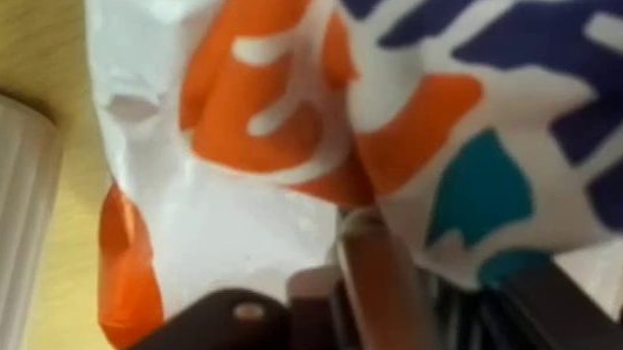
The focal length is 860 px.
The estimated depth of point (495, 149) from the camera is 4.2 in.
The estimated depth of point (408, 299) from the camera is 4.5 in.
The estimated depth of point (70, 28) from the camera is 8.2 in.
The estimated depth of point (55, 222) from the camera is 11.0 in.
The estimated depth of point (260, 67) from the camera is 4.6 in.
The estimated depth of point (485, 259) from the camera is 4.5 in.
